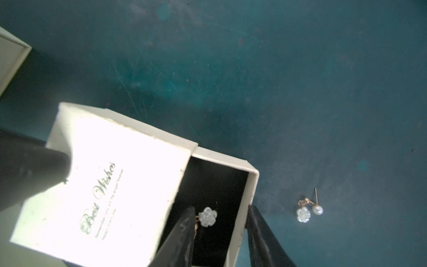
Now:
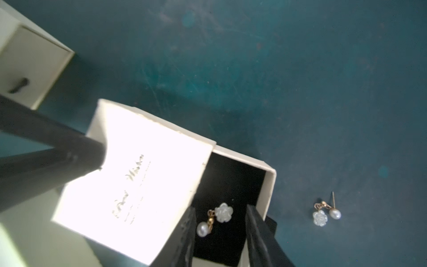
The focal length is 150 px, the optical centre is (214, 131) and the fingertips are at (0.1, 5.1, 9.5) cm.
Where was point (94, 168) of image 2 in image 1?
[57, 181]
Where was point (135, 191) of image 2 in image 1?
[107, 203]
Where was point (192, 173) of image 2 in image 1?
[168, 182]
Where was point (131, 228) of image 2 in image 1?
[104, 244]
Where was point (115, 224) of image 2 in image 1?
[86, 240]
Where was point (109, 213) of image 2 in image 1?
[78, 229]
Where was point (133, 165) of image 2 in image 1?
[103, 175]
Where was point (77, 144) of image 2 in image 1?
[31, 158]
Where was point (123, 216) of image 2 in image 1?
[94, 231]
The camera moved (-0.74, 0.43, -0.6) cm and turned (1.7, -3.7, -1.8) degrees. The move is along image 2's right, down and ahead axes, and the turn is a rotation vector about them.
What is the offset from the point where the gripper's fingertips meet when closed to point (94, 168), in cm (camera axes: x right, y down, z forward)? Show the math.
In image 1: (57, 181)
Lens distortion: small
Without the rotation = (57, 181) rotated by (-1.7, 3.7, 1.8) degrees = (73, 178)
Shift in x = 73 - 94 = -21 px
Pixels from centre = 73 - 214 = -141 px
Depth = (focal length × move right - pixels from centre × move ahead) / shift = (150 × (-0.74) - (-141) × (-0.6)) / (-21) = (-111 - 84.6) / (-21) = -195.6 / (-21) = 9.3 cm
Right of the camera ≈ -7.5 cm
Down from the camera ≈ 2.1 cm
Offset = (right, down, depth) - fingertips = (-7.5, 2.1, 9.3) - (0.1, 5.1, 9.5) = (-7.6, -3.0, -0.2) cm
Between the fingers? no
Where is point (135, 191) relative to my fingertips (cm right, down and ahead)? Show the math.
In image 1: (107, 203)
Lens distortion: small
Without the rotation = (107, 203) rotated by (-1.7, 3.7, 1.8) degrees = (117, 202)
Shift in x = 117 - 135 = -18 px
Pixels from centre = 117 - 214 = -97 px
Depth = (focal length × move right - pixels from centre × move ahead) / shift = (150 × (-0.74) - (-97) × (-0.6)) / (-18) = (-111 - 58.2) / (-18) = -169.2 / (-18) = 9.4 cm
Right of the camera ≈ -4.9 cm
Down from the camera ≈ 3.5 cm
Offset = (right, down, depth) - fingertips = (-4.9, 3.5, 9.4) - (0.1, 5.1, 9.5) = (-5.0, -1.6, -0.1) cm
Between the fingers? maybe
